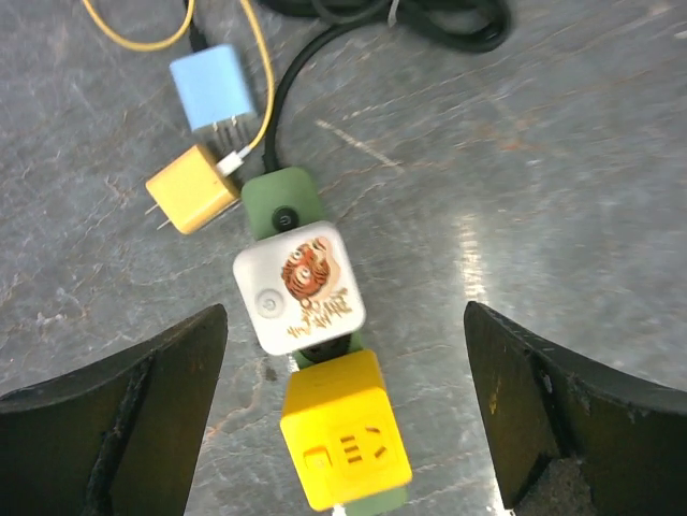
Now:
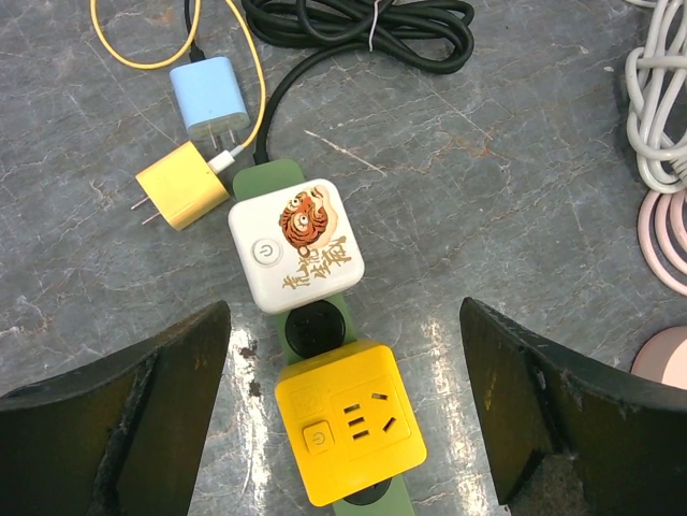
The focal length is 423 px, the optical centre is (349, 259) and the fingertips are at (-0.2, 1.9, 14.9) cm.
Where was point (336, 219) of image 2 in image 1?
[338, 271]
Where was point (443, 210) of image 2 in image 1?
[460, 210]
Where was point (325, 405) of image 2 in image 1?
[324, 436]
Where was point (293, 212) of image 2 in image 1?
[295, 265]
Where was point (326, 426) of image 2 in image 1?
[325, 453]
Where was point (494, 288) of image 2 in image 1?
[504, 291]
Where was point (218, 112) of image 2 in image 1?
[222, 115]
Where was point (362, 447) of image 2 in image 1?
[355, 469]
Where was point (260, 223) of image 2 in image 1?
[262, 275]
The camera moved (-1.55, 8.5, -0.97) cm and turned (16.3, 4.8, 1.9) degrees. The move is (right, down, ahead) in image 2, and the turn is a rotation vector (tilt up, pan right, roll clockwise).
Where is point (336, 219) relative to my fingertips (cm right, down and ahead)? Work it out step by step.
Same point in image 1: (338, 271)
Lens distortion: small
Without the rotation = (338, 271) rotated by (-16.3, -4.8, -1.9) degrees = (303, 397)
Shift in y = 397 - 219 = 178 px
Pixels from centre = 397 - 259 = 138 px
Depth = (focal length · move down - pixels from centre · move ahead) / shift = (423 · 8.5 - 138 · (-0.97)) / 178 = (3595.5 - (-133.86)) / 178 = 3729.36 / 178 = 21.0 cm
Right of the camera = (x - centre x) · depth / focal length = (336 - 349) · 21.0 / 423 = -0.6 cm
Down from the camera = (y - centre y) · depth / focal length = (219 - 259) · 21.0 / 423 = -2.0 cm
Offset = (right, down, depth) - fingertips = (-0.6, -2.0, 21.0) - (-0.2, 1.9, 14.9) = (-0.4, -3.9, 6.1) cm
Is that point where the fingertips would close? no
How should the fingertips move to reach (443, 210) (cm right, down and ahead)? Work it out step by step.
Same point in image 1: (460, 210)
Lens distortion: small
Without the rotation = (460, 210) rotated by (-16.3, -4.8, -1.9) degrees = (424, 328)
Shift in y = 328 - 210 = 118 px
Pixels from centre = 328 - 259 = 69 px
Depth = (focal length · move down - pixels from centre · move ahead) / shift = (423 · 8.5 - 69 · (-0.97)) / 118 = (3595.5 - (-66.93)) / 118 = 3662.43 / 118 = 31.0 cm
Right of the camera = (x - centre x) · depth / focal length = (443 - 349) · 31.0 / 423 = 6.9 cm
Down from the camera = (y - centre y) · depth / focal length = (210 - 259) · 31.0 / 423 = -3.6 cm
Offset = (right, down, depth) - fingertips = (6.9, -3.6, 31.0) - (-0.2, 1.9, 14.9) = (7.1, -5.5, 16.1) cm
Is that point where the fingertips would close? no
